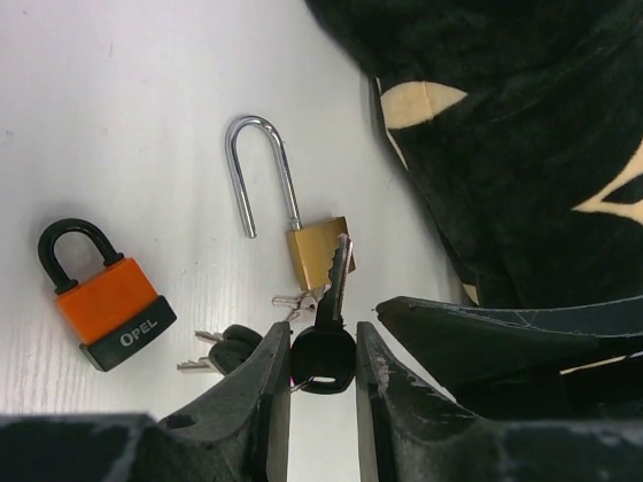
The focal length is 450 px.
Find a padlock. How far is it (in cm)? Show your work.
Location: (115, 310)
Edges: (49, 225), (141, 348)
Size in the image = sqrt((141 - 49)^2 + (348 - 225)^2) = 154 px
True size: about 7.2 cm
Depth = focal length * true size / size in the image = 450 * 7.2 / 154 = 21.0 cm
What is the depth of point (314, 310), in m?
0.344
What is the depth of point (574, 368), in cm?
19.8
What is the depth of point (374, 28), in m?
0.337
